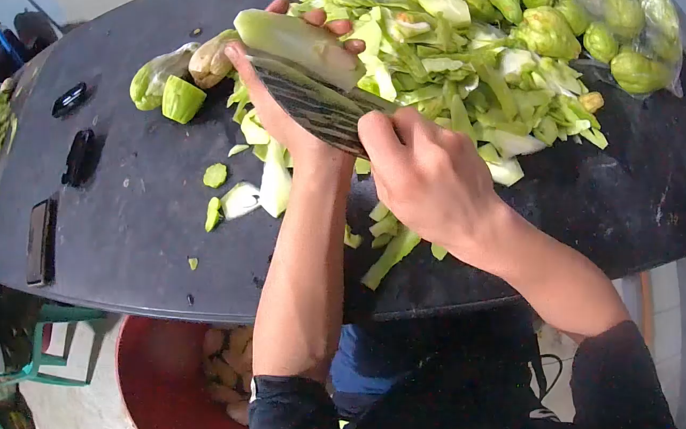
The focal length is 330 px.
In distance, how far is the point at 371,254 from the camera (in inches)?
14.13

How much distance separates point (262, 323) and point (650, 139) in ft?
2.050

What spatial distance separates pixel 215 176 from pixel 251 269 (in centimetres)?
13.0

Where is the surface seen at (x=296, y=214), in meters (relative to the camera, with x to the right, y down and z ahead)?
(-0.036, 0.000, 0.256)

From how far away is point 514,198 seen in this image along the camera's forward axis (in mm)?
361

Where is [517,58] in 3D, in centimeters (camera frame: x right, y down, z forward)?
(23.8, -21.8, 37.3)

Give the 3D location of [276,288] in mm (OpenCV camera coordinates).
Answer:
(-58, 64, 276)

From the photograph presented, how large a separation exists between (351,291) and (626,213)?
0.391 m

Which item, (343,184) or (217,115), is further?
(217,115)

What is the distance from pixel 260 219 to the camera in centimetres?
38.6

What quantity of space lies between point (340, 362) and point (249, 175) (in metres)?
0.299

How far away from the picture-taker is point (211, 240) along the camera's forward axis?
38.4 centimetres

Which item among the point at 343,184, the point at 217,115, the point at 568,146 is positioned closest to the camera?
the point at 343,184

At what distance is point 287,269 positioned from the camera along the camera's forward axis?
268 millimetres

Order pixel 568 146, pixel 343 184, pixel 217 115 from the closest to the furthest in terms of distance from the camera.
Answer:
pixel 343 184 → pixel 568 146 → pixel 217 115

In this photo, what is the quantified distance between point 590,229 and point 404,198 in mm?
303

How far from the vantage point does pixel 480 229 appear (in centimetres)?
22.4

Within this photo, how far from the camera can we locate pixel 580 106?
1.240ft

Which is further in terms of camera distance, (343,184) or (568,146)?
(568,146)

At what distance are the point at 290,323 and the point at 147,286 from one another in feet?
0.795

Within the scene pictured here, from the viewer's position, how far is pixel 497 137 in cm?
37.8

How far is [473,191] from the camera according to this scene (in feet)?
0.696
